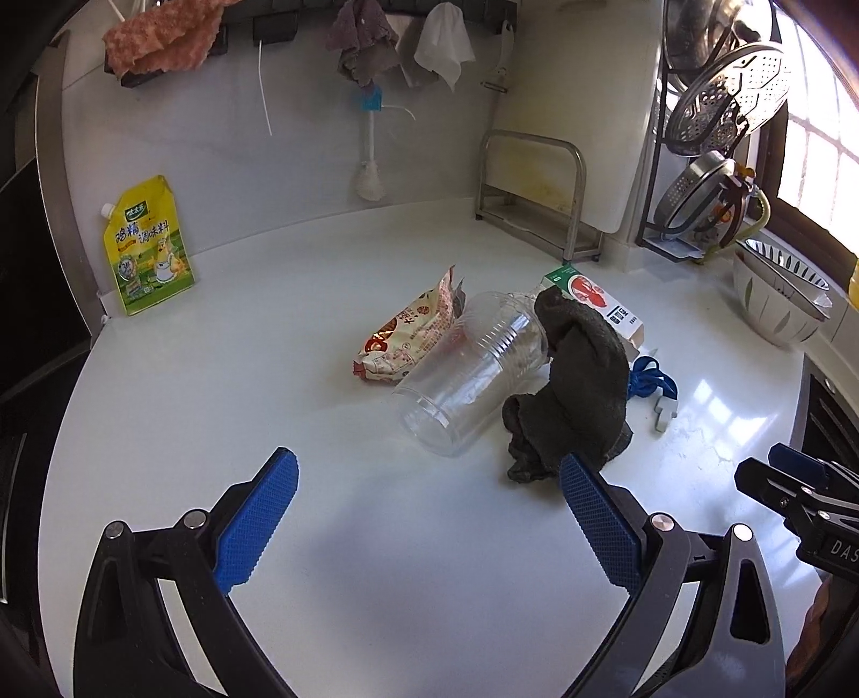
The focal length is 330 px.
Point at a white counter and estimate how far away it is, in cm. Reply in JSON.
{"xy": [322, 537], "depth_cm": 15.4}
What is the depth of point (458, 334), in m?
0.205
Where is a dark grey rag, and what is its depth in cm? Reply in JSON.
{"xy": [569, 386], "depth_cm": 18.6}
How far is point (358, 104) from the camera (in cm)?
36.1
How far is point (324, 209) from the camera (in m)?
0.445
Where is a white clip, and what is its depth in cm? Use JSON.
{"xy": [665, 412], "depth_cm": 21.2}
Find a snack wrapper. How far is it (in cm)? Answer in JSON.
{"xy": [414, 337], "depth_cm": 23.6}
